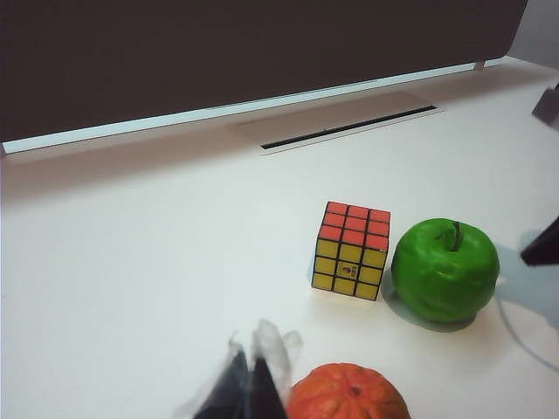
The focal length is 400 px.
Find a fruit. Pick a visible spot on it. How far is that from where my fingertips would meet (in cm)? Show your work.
Where the fingertips would meet: pixel (248, 369), depth ≈ 9.5 cm
Fruit: pixel (336, 390), depth ≈ 20.1 cm
Ahead = object depth − fingertip depth = 20.1 − 9.5 = 10.6 cm
Right of the fingertips ≈ 3.4 cm
Down from the fingertips ≈ 5.3 cm
Distance = √(ahead² + right² + down²) = √(10.6² + 3.4² + 5.3²) = 12.3 cm
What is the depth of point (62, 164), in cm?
49.7
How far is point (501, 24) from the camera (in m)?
0.904
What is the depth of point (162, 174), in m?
0.492
